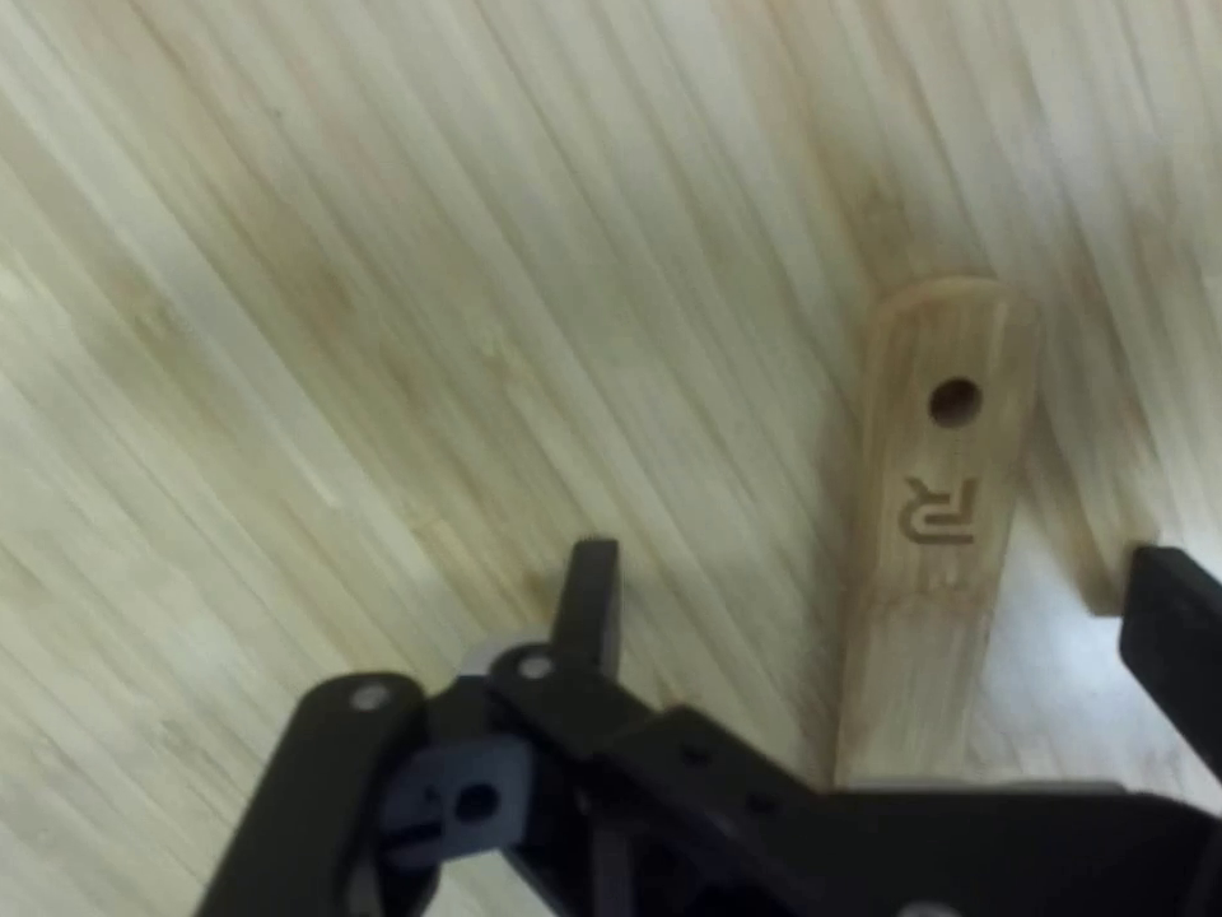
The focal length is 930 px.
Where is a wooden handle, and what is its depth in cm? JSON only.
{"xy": [951, 352], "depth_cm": 13.3}
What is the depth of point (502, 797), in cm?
11.5
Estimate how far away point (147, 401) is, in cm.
14.6
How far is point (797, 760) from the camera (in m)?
0.17
